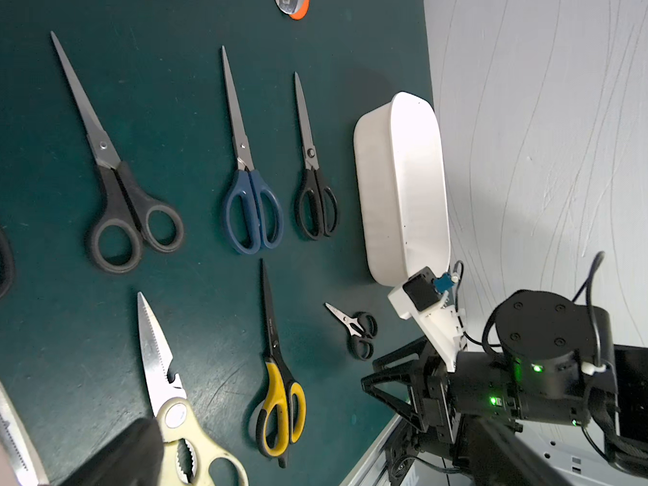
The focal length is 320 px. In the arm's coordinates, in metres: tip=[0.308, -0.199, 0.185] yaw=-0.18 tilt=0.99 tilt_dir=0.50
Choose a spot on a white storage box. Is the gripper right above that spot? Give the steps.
White storage box: pixel (401, 222)
Going straight down, the gripper lands at: (107, 356)
Gap right in the picture ≈ 0.279 m
Gap up in the picture ≈ 0.113 m
Picture right, in the arm's axes = (cos(yaw), sin(yaw)) = (cos(-0.18), sin(-0.18)) = (0.984, -0.179)
Picture up, in the arm's axes = (-sin(yaw), cos(yaw)) = (0.179, 0.984)
Move = gap right × picture right + gap up × picture up = 0.279 × (0.984, -0.179) + 0.113 × (0.179, 0.984) = (0.295, 0.061) m
Target = tip + move = (0.308, -0.199) + (0.295, 0.061) = (0.603, -0.138) m
Distance to move = √(0.295² + 0.061²) = 0.301 m
Lined up (within 0.02 m)? 0.301 ≥ 0.02, so no
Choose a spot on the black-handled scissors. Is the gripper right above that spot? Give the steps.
Black-handled scissors: pixel (314, 191)
Going straight down, the gripper lands at: (107, 356)
Gap right in the picture ≈ 0.187 m
Gap up in the picture ≈ 0.138 m
Picture right, in the arm's axes = (cos(yaw), sin(yaw)) = (cos(-0.18), sin(-0.18)) = (0.984, -0.179)
Picture up, in the arm's axes = (-sin(yaw), cos(yaw)) = (0.179, 0.984)
Move = gap right × picture right + gap up × picture up = 0.187 × (0.984, -0.179) + 0.138 × (0.179, 0.984) = (0.209, 0.102) m
Target = tip + move = (0.308, -0.199) + (0.209, 0.102) = (0.517, -0.097) m
Distance to move = √(0.209² + 0.102²) = 0.233 m
Lined up (within 0.02 m)? 0.233 ≥ 0.02, so no
